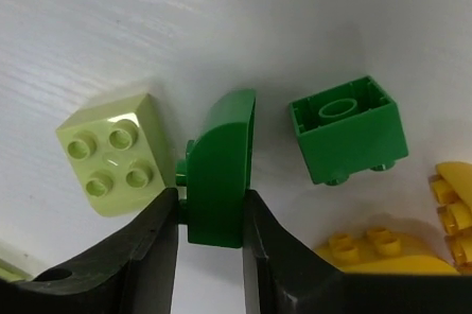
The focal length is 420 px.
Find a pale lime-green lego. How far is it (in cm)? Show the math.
Location: (115, 142)
Endpoints: (75, 172), (167, 139)
Apparent size = sqrt((167 - 75)**2 + (172 - 139)**2) = 98 px
Actual size ~ 3.6 cm
Distance from the camera = focal length * actual size / apparent size = 420 * 3.6 / 98 = 15.4 cm
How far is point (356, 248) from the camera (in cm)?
15.9
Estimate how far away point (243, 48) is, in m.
0.15
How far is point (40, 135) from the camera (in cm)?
16.8
